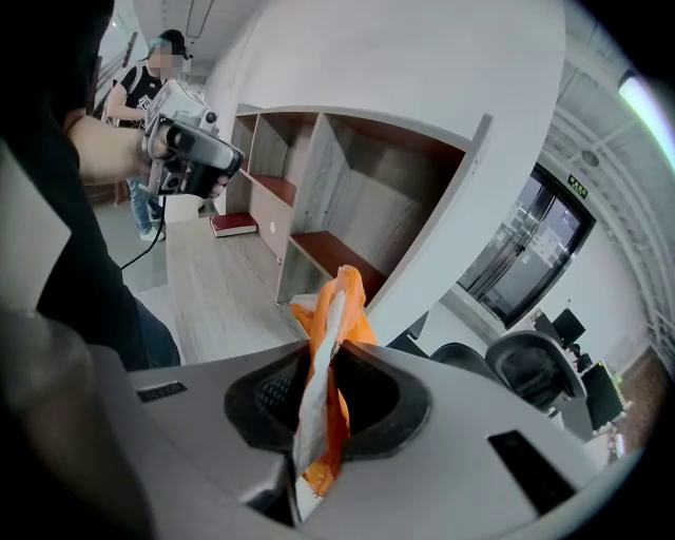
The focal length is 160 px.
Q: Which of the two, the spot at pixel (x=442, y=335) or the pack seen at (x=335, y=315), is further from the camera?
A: My answer is the spot at pixel (x=442, y=335).
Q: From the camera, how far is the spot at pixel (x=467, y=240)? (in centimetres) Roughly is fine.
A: Somewhere near 24 centimetres.
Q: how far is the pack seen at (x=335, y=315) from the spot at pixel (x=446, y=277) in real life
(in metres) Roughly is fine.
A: 0.29 metres or so.
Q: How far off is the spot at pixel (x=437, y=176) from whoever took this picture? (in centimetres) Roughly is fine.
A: 25 centimetres from the camera.
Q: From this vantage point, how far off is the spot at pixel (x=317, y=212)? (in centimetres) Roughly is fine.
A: About 39 centimetres from the camera.
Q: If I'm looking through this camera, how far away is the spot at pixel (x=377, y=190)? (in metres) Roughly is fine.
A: Maybe 0.33 metres.
